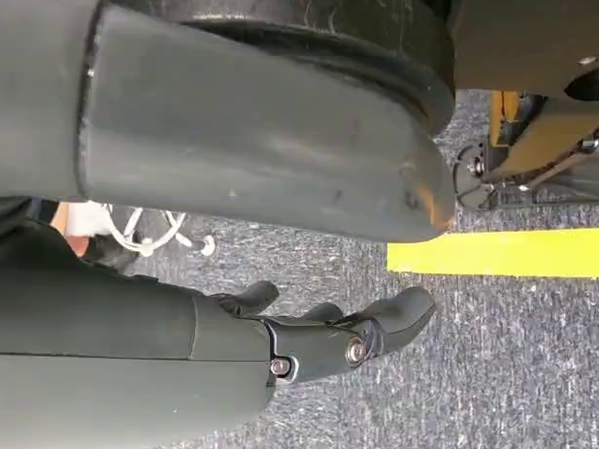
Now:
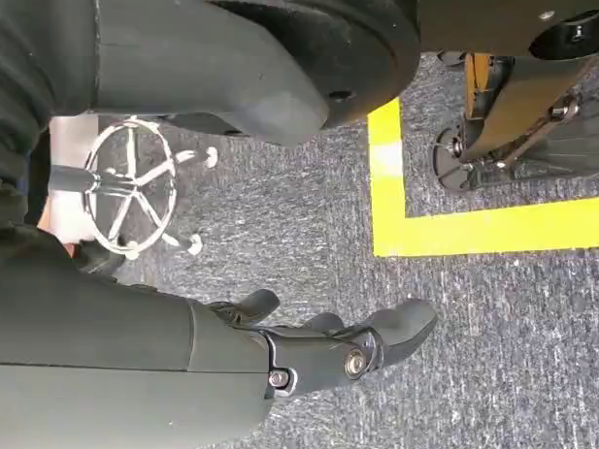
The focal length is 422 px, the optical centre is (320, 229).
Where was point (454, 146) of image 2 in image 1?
[476, 166]
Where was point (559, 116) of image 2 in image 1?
[590, 149]
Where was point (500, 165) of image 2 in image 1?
[522, 188]
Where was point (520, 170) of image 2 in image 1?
[543, 194]
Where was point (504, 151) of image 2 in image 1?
[527, 176]
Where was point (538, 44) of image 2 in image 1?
[574, 85]
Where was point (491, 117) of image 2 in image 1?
[517, 146]
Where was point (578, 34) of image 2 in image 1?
out of view
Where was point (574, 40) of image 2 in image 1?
out of view
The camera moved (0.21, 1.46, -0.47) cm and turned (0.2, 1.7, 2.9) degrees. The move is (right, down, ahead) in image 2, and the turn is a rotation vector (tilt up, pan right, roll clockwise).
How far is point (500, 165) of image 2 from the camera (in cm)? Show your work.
Same point in image 1: (522, 188)
Lens distortion: small
With the camera's turn undone = (522, 188) rotated by (-0.2, -1.7, -2.9) degrees = (505, 180)
Parallax in y = 180 - 165 = 15 px
Pixels from centre = 180 - 229 = -49 px
Depth = (focal length * move down - pixels from centre * move ahead) / parallax = (422 * 1.46 - (-49) * (-0.47)) / 15 = (616.12 - 23.03) / 15 = 593.09 / 15 = 39.5 cm
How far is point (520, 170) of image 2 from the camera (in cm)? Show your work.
Same point in image 1: (543, 194)
Lens distortion: small
With the camera's turn undone = (543, 194) rotated by (-0.2, -1.7, -2.9) degrees = (525, 185)
Parallax in y = 185 - 170 = 15 px
Pixels from centre = 185 - 229 = -44 px
Depth = (focal length * move down - pixels from centre * move ahead) / parallax = (422 * 1.46 - (-44) * (-0.47)) / 15 = (616.12 - 20.68) / 15 = 595.44 / 15 = 39.7 cm
